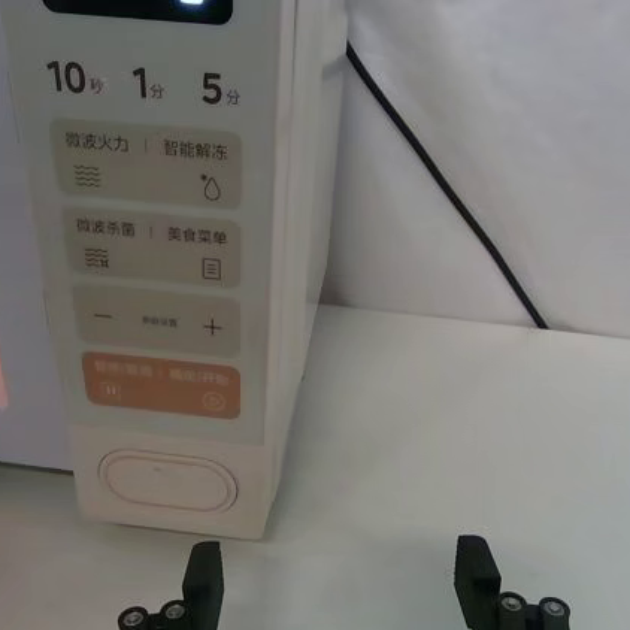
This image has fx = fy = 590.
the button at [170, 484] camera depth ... 240 mm
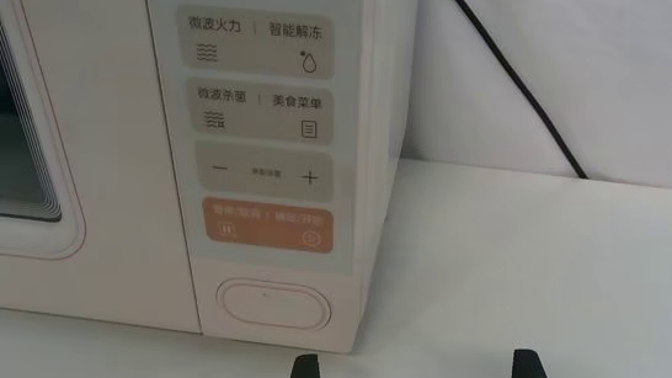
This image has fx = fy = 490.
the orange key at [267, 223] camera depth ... 215 mm
